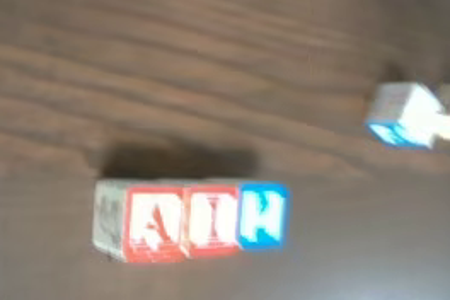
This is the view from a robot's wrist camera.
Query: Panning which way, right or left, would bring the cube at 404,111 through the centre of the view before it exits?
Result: Right
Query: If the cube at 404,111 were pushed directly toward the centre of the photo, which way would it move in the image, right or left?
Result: Left
